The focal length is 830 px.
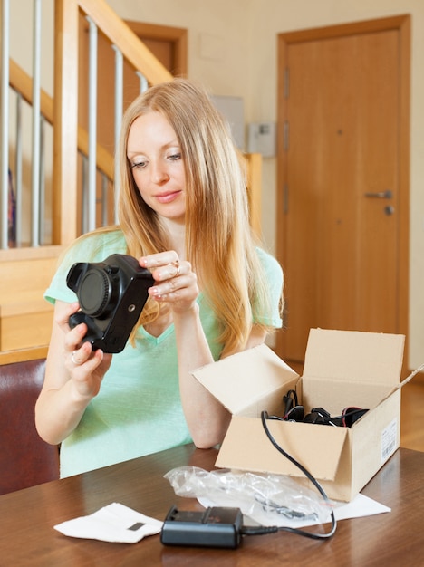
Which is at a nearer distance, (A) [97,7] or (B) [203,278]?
(B) [203,278]

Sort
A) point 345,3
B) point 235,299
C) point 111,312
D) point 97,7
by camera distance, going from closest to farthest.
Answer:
point 111,312 → point 235,299 → point 97,7 → point 345,3

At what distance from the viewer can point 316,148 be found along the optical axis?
17.2 ft

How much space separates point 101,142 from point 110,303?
389 centimetres

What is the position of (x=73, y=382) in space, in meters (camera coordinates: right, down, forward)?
(-0.21, 0.15, 1.23)

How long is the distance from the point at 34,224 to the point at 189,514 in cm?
206

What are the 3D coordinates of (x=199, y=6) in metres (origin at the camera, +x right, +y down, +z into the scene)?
(-0.08, -1.77, 5.28)

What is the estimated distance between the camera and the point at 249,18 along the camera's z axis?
5.57m

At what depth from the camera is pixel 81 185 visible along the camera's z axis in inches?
181

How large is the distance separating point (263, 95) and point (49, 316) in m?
3.14

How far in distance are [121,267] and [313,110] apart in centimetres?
443

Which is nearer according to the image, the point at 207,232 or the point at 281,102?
the point at 207,232

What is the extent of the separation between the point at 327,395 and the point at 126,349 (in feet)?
1.23

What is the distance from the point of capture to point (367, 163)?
16.5 ft

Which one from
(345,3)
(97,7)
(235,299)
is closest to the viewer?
(235,299)

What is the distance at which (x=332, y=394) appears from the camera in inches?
49.0

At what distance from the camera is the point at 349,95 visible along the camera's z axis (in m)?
5.10

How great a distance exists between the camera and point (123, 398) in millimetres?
1426

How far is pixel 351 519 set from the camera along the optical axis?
0.95 meters

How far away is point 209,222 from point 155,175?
5.3 inches

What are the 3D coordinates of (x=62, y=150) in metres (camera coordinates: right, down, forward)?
(-0.51, -0.45, 2.78)

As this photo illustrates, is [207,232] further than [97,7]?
No

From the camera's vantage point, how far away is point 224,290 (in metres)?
1.47
